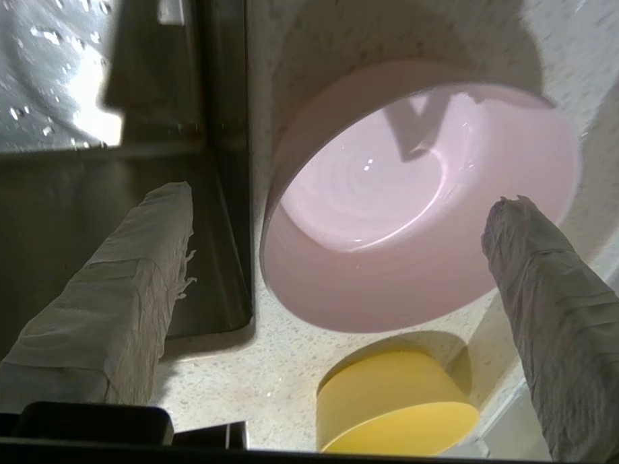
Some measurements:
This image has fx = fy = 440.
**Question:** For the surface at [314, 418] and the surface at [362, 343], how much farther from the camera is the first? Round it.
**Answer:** Depth difference is 5 cm.

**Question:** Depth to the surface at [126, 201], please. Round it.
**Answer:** Close to 35 cm.

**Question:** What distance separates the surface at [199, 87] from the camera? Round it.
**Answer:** 36 cm from the camera.

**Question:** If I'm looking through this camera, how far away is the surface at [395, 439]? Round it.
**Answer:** Roughly 36 cm.

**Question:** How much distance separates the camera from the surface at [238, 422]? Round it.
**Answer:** Roughly 33 cm from the viewpoint.

